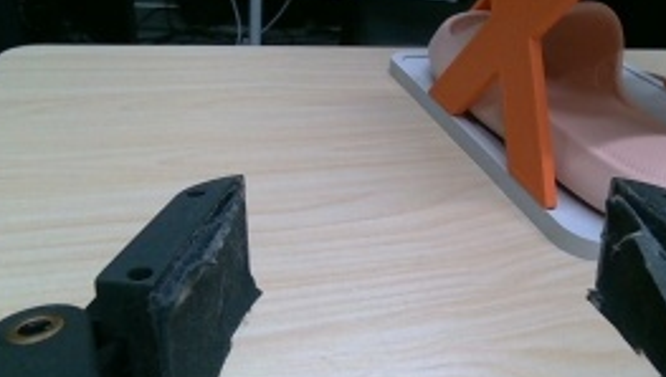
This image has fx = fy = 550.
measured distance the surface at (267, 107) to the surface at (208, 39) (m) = 1.82
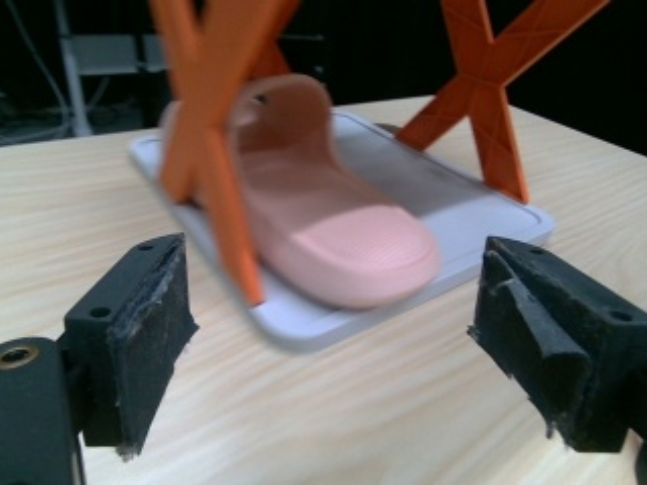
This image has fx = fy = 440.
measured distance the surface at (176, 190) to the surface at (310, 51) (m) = 1.61
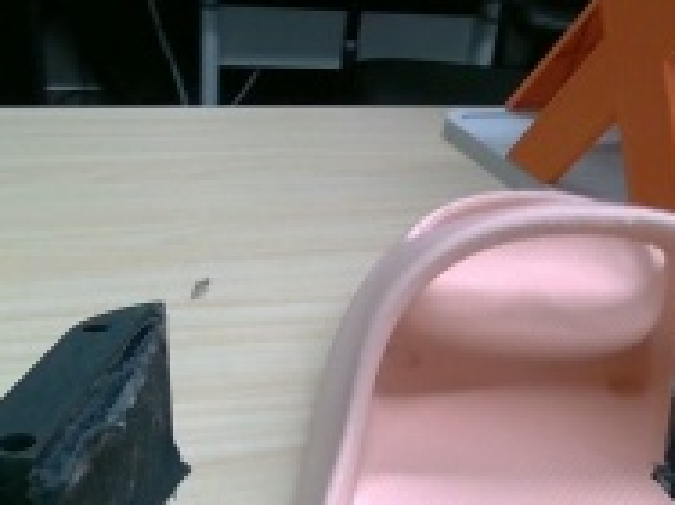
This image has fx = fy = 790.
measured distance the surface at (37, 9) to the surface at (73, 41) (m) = 0.61
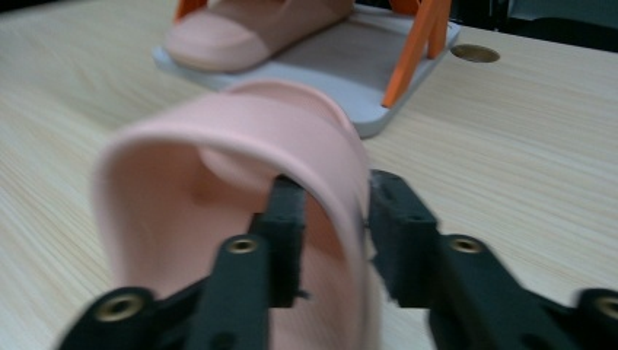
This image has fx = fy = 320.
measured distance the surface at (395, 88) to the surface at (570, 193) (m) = 0.12
